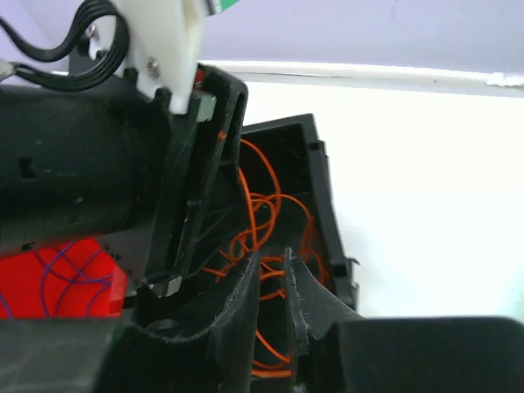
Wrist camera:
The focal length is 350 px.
Determine how far the end effector tips are from the adjoining black plastic bin located at [292, 147]. Measure in cm. No need to be exact. Tell me briefly.
roughly 12 cm
